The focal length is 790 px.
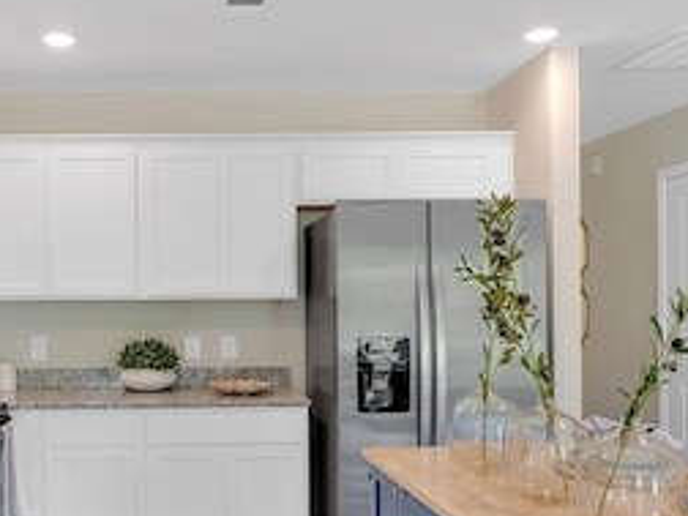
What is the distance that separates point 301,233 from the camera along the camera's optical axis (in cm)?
416

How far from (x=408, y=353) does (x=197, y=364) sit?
45.8 inches

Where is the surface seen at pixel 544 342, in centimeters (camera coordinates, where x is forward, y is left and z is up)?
(392, -88, -41)

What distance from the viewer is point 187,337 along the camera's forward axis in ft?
13.5

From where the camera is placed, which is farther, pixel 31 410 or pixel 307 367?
pixel 307 367

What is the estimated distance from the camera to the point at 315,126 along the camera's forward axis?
4.40m

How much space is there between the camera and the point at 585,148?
6343 millimetres

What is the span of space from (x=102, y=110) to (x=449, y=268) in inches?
78.7

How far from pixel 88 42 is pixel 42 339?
157 cm

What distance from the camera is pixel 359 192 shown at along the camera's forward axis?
407cm

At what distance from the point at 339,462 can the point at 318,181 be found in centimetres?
139

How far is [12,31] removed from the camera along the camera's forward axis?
10.4ft

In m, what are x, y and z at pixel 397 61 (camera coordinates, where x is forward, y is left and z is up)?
(3.95, -0.21, 0.91)

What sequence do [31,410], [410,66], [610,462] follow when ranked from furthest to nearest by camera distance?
[410,66] → [31,410] → [610,462]

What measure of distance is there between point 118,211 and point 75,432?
3.65ft

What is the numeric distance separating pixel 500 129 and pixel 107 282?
217 cm

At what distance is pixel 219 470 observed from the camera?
139 inches

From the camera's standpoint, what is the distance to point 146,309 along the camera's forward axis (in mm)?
4087

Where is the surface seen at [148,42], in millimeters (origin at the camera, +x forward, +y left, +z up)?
(3429, 867, 940)

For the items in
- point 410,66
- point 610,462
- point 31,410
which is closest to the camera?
point 610,462

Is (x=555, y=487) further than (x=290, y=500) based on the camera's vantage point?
No

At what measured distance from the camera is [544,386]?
1.78 metres

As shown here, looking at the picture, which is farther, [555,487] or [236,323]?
[236,323]
